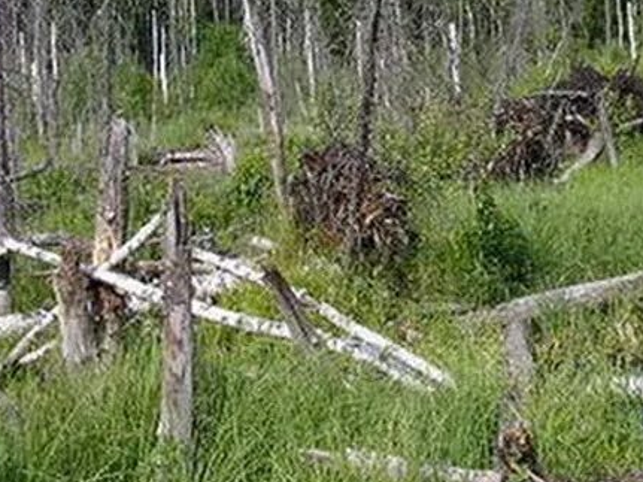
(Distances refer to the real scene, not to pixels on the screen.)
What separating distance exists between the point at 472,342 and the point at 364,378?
5.90ft

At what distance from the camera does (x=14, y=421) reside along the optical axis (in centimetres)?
552

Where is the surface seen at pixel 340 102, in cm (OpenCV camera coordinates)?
(20, -140, 1272)

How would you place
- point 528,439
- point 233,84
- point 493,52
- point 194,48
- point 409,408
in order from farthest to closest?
1. point 194,48
2. point 233,84
3. point 493,52
4. point 409,408
5. point 528,439

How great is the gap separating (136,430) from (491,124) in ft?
48.0

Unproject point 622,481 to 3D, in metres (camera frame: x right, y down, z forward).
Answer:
(1.25, 1.00, 5.25)

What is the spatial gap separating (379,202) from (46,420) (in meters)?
5.27

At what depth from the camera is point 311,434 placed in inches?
232

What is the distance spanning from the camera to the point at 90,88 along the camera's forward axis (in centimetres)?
2586

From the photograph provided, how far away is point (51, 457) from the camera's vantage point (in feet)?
17.4

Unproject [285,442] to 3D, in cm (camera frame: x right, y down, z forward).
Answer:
(-16, 90, 573)

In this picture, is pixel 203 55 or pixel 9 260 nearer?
pixel 9 260

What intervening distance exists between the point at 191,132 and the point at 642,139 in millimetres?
14916

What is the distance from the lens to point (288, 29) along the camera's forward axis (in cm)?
2915

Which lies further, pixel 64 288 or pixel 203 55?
pixel 203 55

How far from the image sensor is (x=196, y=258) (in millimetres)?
9689

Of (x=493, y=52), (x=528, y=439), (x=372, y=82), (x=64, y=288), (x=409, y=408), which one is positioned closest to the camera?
(x=528, y=439)

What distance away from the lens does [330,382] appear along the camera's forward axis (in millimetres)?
6639

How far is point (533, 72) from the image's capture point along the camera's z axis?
3185 cm

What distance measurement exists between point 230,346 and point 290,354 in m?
1.10

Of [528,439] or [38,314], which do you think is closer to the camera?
[528,439]

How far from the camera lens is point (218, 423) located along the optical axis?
5.83 metres

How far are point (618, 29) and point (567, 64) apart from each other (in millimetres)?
23343
